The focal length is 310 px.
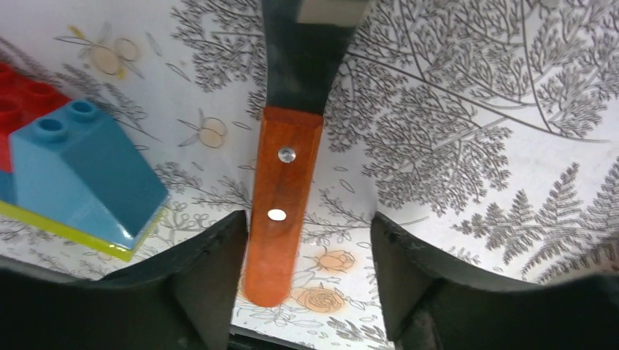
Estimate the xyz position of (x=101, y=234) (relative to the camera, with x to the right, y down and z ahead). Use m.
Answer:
(-0.089, 0.024, 0.132)

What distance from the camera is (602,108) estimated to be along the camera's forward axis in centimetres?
10.9

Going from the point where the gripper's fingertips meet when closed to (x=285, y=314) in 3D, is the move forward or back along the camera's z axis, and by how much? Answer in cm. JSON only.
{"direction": "forward", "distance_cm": 6.1}

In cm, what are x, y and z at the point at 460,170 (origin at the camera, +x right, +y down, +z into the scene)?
(6.3, -0.3, 13.0)

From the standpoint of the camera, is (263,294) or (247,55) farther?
(263,294)

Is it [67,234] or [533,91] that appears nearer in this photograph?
[533,91]

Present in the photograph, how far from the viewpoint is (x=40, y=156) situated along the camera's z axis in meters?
0.111

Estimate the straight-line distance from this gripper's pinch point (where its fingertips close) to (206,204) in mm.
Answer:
52

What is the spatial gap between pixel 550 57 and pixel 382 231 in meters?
0.082

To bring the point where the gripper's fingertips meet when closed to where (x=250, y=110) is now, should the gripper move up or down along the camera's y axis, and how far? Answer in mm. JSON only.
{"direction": "up", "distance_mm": 46}

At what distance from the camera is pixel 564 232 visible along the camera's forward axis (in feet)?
0.469

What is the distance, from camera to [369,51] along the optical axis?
0.353 feet

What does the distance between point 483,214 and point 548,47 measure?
72mm

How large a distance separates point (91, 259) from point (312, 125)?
18.0 cm

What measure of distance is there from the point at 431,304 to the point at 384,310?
0.053m

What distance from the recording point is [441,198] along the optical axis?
140mm

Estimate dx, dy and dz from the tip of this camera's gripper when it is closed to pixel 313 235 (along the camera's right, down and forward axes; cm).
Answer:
(0.3, 1.1, 1.3)

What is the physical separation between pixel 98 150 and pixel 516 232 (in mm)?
187

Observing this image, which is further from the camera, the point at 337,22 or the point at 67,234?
the point at 67,234

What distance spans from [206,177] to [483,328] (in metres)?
0.126

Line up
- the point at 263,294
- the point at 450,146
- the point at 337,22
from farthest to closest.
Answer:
the point at 263,294
the point at 450,146
the point at 337,22

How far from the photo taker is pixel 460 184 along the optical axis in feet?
0.441

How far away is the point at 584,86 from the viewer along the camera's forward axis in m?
0.106

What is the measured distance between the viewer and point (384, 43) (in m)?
0.105

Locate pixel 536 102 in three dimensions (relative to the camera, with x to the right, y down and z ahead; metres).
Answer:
(0.081, -0.027, 0.111)

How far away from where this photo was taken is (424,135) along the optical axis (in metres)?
0.123

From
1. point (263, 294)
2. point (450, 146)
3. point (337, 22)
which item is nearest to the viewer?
point (337, 22)
